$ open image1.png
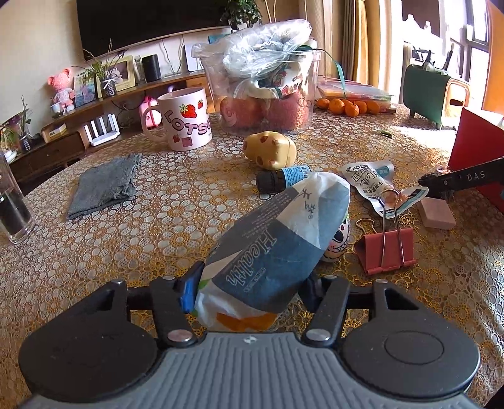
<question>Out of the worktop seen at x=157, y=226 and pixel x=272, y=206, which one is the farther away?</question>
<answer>The worktop seen at x=157, y=226.</answer>
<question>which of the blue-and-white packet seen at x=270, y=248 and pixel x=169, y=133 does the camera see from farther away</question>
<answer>Pixel x=169, y=133.</answer>
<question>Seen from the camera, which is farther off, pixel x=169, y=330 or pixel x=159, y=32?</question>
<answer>Pixel x=159, y=32.</answer>
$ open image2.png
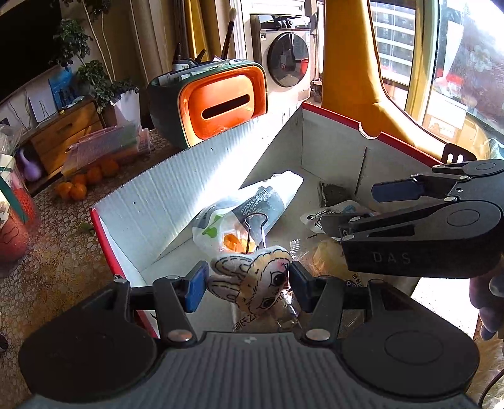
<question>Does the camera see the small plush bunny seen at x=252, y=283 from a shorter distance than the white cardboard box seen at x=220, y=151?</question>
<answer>Yep.</answer>
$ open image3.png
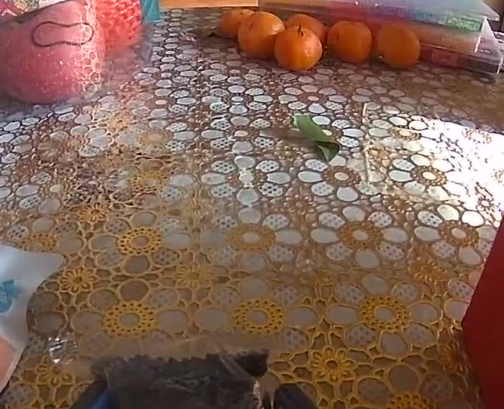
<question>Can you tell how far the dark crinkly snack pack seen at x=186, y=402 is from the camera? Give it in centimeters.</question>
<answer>~12.5 cm.</answer>
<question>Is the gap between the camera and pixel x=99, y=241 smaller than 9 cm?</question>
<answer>Nope.</answer>
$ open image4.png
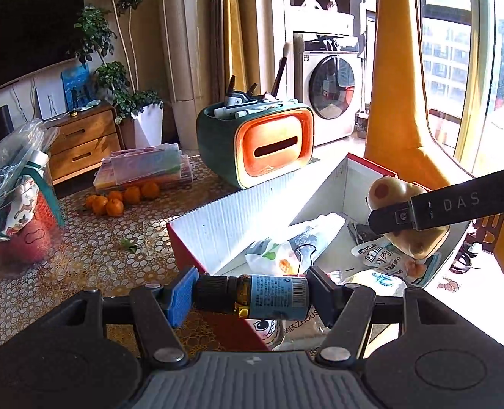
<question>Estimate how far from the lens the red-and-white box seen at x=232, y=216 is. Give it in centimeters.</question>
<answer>~32.5 cm.</answer>
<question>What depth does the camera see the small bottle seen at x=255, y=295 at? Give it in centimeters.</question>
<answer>~12.3 cm.</answer>
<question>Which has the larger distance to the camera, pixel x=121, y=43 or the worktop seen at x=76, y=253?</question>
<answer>Pixel x=121, y=43.</answer>
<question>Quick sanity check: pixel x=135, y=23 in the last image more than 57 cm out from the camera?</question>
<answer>Yep.</answer>
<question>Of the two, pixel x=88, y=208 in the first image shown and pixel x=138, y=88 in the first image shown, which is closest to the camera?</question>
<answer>Pixel x=88, y=208 in the first image shown.</answer>
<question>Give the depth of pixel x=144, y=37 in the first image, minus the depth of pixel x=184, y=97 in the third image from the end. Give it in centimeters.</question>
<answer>94.9 cm.</answer>
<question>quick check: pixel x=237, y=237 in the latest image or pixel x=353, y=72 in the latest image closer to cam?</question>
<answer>Pixel x=237, y=237 in the latest image.</answer>
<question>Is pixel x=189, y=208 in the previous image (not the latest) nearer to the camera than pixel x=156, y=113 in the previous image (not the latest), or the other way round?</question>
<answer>Pixel x=189, y=208 in the previous image (not the latest).</answer>
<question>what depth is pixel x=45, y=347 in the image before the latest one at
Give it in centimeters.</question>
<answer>~18.3 cm.</answer>
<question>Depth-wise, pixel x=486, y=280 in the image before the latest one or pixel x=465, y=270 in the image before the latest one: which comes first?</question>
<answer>Pixel x=486, y=280 in the image before the latest one.</answer>
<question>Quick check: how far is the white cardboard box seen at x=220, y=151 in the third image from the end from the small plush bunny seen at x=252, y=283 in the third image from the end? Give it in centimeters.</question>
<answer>~15.7 cm.</answer>
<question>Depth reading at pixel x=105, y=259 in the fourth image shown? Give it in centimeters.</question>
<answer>~38.9 cm.</answer>
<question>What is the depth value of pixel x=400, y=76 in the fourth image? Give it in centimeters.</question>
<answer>~57.2 cm.</answer>
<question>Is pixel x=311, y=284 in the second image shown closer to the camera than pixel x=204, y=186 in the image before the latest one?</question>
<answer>Yep.</answer>
